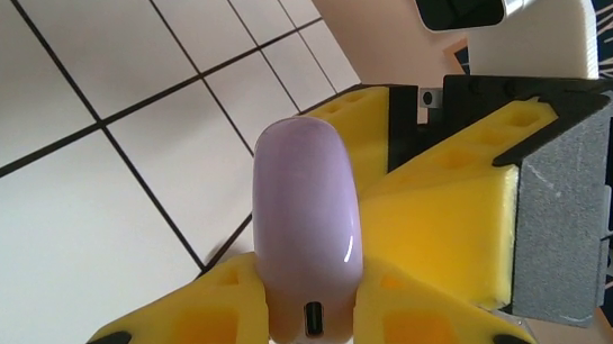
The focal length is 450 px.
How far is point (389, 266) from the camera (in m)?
0.09
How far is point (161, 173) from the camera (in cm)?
25.8
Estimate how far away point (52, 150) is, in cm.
21.1
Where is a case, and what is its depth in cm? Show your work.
Position in the image: (306, 220)
Edge pixels: (254, 240), (360, 231)
Apparent size = √((360 - 254)² + (240 - 231)²) = 106 px
Actual size ≈ 1.9 cm
Distance = focal length · actual size / apparent size = 450 · 1.9 / 106 = 8.1 cm
